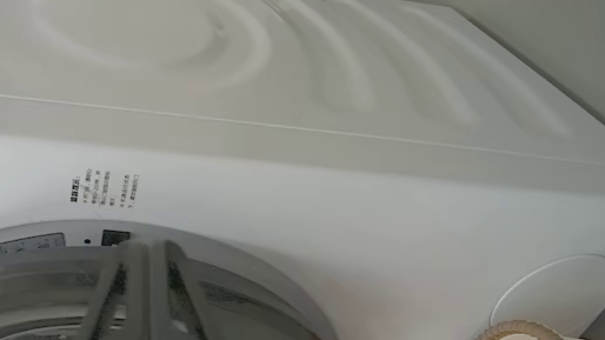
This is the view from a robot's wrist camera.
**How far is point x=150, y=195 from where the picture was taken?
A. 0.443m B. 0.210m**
A

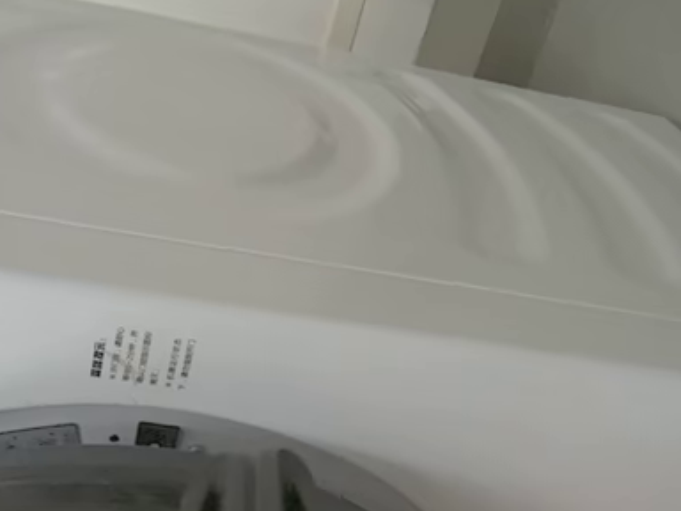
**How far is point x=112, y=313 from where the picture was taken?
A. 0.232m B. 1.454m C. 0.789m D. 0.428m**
D

